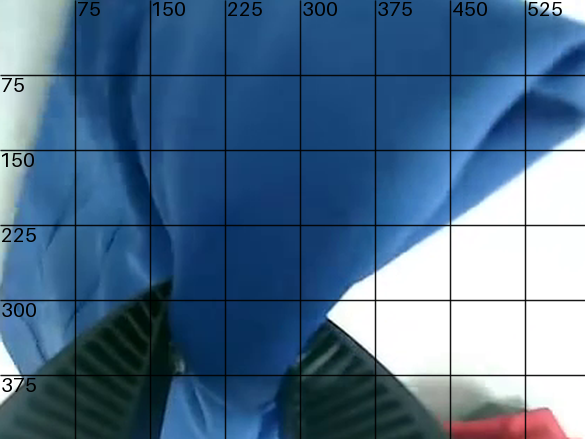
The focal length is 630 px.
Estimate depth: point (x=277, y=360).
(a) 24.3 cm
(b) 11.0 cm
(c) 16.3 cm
(b) 11.0 cm
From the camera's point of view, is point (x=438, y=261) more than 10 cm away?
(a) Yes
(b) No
(a) Yes
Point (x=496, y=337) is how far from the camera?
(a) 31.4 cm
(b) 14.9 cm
(a) 31.4 cm
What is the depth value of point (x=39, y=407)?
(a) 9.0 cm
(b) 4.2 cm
(a) 9.0 cm
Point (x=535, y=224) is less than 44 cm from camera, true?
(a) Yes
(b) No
(a) Yes
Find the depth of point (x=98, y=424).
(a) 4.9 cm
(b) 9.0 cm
(b) 9.0 cm
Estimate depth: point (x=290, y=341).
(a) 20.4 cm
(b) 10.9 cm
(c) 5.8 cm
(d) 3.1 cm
(b) 10.9 cm
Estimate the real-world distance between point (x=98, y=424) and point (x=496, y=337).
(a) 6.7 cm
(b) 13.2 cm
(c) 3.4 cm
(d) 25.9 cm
(d) 25.9 cm
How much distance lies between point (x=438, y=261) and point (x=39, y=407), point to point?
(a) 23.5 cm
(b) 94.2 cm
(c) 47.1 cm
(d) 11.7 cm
(a) 23.5 cm
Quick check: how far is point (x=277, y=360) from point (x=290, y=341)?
0.5 cm.
